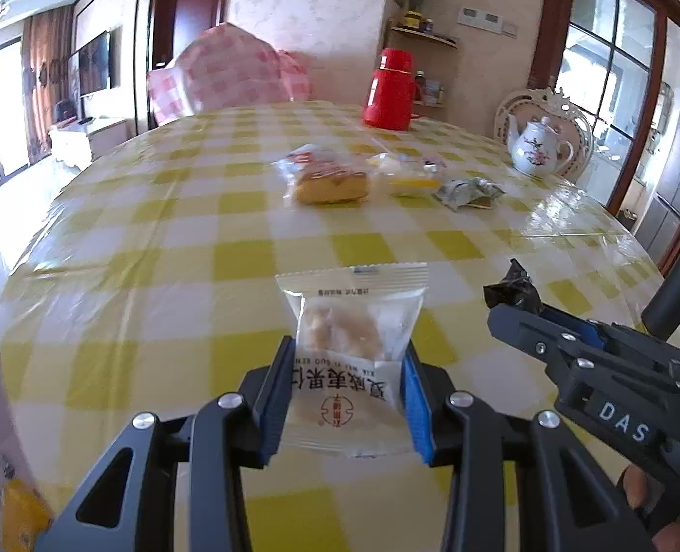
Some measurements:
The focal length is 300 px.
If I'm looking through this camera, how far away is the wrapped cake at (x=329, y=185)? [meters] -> 0.332 m from the camera.
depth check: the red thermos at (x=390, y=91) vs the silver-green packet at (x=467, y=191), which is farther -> It would be the red thermos.
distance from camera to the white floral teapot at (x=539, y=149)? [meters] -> Around 0.580 m.
